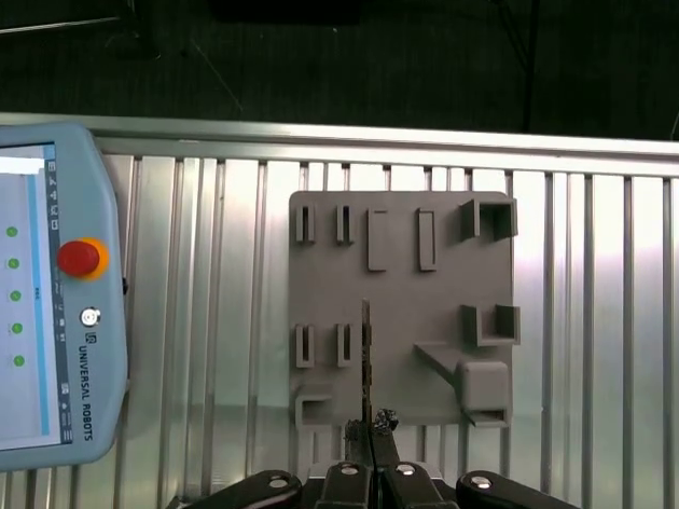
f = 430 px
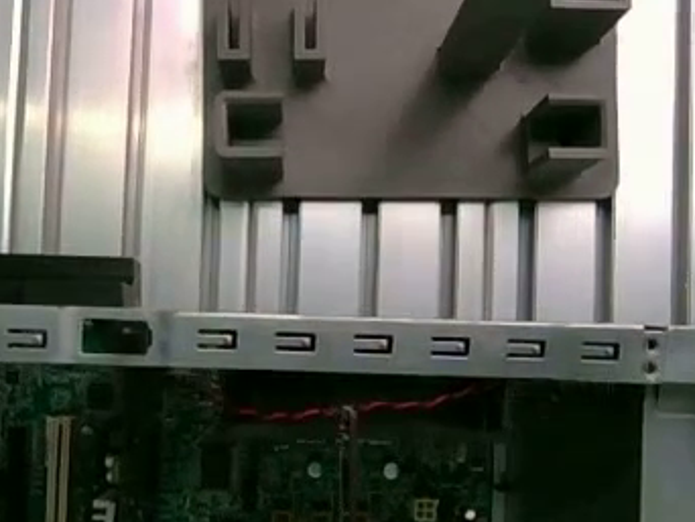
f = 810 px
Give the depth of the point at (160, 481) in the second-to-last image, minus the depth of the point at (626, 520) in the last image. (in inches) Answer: 5.3 inches
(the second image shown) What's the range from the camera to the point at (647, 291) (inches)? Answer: 16.2 inches
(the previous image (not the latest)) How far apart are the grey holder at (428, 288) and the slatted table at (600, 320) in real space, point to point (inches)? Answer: 6.7 inches
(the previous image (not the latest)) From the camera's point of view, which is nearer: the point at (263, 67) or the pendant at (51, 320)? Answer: the pendant at (51, 320)
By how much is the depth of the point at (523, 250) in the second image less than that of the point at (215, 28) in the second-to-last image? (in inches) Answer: 32.2 inches
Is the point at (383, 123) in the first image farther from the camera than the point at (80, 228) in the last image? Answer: yes
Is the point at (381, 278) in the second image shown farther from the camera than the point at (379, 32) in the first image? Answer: no
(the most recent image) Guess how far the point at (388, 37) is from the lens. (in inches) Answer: 16.3 inches
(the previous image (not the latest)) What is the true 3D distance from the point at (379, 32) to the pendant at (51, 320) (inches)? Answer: 46.5 inches
